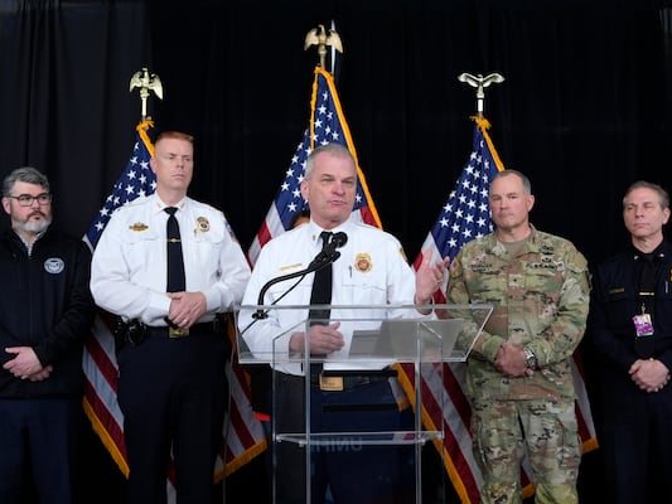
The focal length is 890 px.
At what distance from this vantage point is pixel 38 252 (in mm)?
3858

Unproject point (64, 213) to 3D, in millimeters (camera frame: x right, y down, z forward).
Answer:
(-1345, -191, 4423)

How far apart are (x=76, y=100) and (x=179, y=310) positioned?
5.25 feet

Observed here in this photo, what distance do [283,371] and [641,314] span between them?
1.98 m

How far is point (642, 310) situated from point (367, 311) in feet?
6.34

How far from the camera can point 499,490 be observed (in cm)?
348

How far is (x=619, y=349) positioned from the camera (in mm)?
3716

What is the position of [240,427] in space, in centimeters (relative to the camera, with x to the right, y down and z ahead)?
(-44, 81, 411)

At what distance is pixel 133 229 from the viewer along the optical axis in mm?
3674

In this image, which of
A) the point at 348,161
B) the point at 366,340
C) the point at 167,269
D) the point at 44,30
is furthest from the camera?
the point at 44,30

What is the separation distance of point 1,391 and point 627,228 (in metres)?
2.96

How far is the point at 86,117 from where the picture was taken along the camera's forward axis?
450 cm

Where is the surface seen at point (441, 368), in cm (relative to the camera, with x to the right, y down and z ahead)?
(29, 32, 245)

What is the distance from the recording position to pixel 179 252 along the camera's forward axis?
3690 mm

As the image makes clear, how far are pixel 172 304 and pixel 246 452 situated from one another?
970 millimetres

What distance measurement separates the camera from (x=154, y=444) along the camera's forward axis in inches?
138

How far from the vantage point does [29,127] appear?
4.43m

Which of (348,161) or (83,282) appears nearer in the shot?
(348,161)

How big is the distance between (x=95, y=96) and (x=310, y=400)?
2.79 metres

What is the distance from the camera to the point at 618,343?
3734mm

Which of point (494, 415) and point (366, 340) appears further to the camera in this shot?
point (494, 415)

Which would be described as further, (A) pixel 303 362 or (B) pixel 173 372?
(B) pixel 173 372

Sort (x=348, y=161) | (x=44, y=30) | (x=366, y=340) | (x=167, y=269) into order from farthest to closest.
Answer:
(x=44, y=30) > (x=167, y=269) > (x=348, y=161) > (x=366, y=340)
